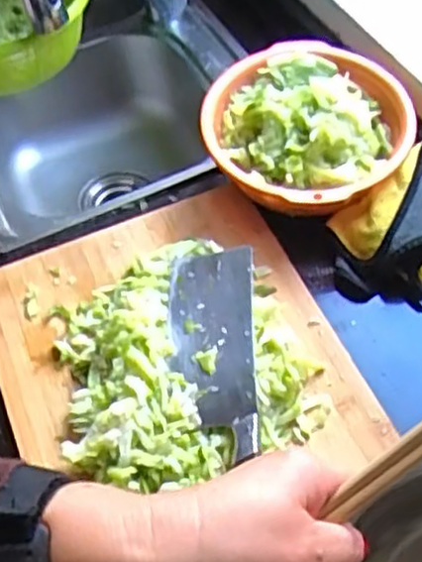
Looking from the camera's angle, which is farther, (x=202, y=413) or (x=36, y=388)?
(x=36, y=388)

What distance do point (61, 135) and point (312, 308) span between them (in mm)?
574

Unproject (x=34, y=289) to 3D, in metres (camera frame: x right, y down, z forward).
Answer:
(-0.181, 0.010, 0.732)

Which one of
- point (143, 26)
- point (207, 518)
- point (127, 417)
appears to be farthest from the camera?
point (143, 26)

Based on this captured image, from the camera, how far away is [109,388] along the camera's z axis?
62.2cm

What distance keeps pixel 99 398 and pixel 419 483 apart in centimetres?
34.2

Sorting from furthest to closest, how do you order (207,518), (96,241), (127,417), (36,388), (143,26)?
1. (143,26)
2. (96,241)
3. (36,388)
4. (127,417)
5. (207,518)

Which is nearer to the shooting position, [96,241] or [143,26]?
[96,241]

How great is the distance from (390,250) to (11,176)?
1.901 feet

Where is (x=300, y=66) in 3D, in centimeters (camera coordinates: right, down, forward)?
(10.0, -23.6, 78.9)

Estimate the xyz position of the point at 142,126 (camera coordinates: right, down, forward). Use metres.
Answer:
(-0.101, -0.227, 1.059)

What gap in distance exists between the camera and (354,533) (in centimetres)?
32.5

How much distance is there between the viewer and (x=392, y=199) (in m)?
0.70

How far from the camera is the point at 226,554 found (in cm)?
29.1

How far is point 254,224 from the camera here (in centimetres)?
75.7

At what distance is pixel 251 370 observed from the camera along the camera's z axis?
0.61 metres

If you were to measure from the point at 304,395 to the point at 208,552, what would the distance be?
0.34 metres

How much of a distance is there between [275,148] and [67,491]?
19.55 inches

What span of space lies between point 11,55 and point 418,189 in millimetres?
519

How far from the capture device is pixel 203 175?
0.80 meters

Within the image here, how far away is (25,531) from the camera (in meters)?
0.29

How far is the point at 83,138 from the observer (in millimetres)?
1077

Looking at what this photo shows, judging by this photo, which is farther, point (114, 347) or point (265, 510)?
point (114, 347)
